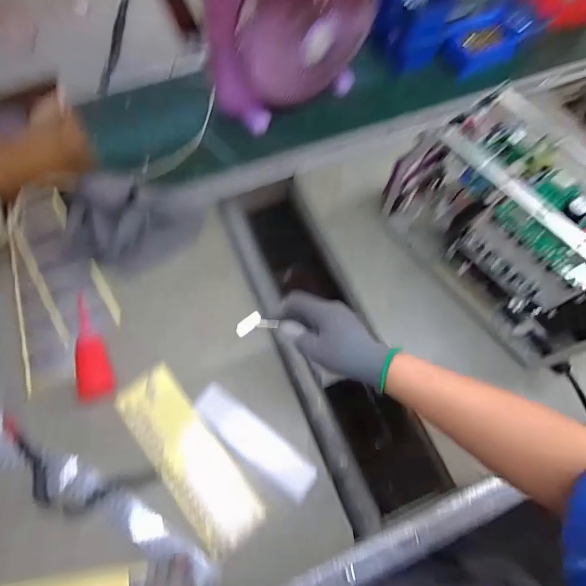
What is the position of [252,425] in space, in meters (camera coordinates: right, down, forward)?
(-0.059, 0.193, 0.578)

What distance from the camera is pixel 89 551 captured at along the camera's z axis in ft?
1.709

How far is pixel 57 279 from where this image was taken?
2.074 feet

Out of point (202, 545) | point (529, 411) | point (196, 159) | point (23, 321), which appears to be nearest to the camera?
point (529, 411)

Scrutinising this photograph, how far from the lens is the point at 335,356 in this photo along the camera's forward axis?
423 mm

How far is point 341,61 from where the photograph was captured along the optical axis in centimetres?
76.9

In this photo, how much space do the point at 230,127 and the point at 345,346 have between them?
1.940 ft

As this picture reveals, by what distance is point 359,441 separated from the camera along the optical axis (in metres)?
0.961

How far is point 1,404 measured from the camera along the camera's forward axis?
22.43 inches

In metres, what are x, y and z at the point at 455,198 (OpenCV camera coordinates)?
(0.251, -0.146, 0.611)

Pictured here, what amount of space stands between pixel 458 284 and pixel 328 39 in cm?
48.3

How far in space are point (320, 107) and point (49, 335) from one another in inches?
26.45

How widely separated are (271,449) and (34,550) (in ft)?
1.063

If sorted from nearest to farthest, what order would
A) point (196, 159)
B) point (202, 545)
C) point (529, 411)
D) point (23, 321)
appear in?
point (529, 411)
point (202, 545)
point (23, 321)
point (196, 159)

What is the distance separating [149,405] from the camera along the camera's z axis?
588mm

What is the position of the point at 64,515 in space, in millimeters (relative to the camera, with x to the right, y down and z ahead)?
(-300, 292, 518)

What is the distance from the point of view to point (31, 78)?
0.768m

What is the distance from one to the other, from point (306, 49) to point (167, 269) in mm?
439

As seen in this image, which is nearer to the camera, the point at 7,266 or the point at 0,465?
the point at 0,465

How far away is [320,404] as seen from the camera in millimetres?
593

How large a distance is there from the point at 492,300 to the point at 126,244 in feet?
1.976

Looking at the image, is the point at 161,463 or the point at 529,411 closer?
the point at 529,411
